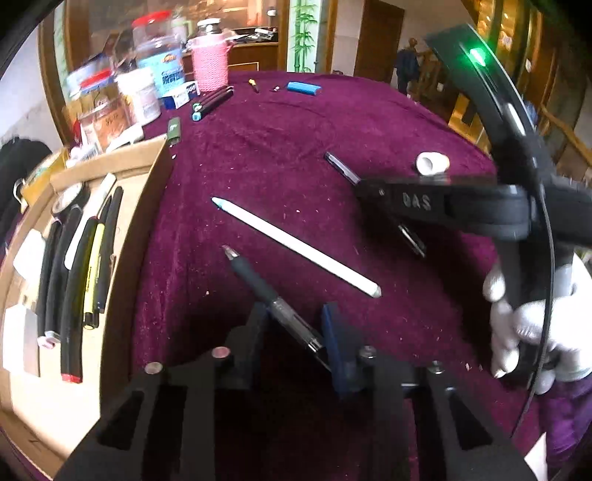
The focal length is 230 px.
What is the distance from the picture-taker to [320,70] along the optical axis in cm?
100.4

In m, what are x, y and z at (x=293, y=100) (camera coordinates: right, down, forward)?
(0.000, -0.270, 0.350)

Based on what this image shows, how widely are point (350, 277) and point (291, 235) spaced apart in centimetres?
5.1

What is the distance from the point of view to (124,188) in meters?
0.184

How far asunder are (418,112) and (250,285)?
51.9cm

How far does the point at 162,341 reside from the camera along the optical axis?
10.9 cm

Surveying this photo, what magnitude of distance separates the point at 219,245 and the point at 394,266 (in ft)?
0.405

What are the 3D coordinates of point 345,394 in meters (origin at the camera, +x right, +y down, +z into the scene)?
(0.017, 0.049, 0.063)

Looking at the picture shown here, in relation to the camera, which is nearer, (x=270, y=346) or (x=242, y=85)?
(x=270, y=346)

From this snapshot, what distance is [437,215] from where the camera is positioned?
79 millimetres

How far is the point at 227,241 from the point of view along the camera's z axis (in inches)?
6.10

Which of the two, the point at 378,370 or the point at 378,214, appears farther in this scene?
the point at 378,214

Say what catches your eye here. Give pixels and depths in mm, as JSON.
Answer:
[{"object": "white pen", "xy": [296, 248], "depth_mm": 150}, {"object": "black-grip pen", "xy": [259, 281], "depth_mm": 133}, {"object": "cardboard tray", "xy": [148, 207], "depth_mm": 144}]

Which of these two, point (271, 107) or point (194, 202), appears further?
point (271, 107)

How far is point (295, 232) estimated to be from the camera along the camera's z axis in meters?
0.163

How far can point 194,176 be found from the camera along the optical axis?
0.198m

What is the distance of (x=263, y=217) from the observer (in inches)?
6.68

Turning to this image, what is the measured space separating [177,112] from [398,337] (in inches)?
17.86
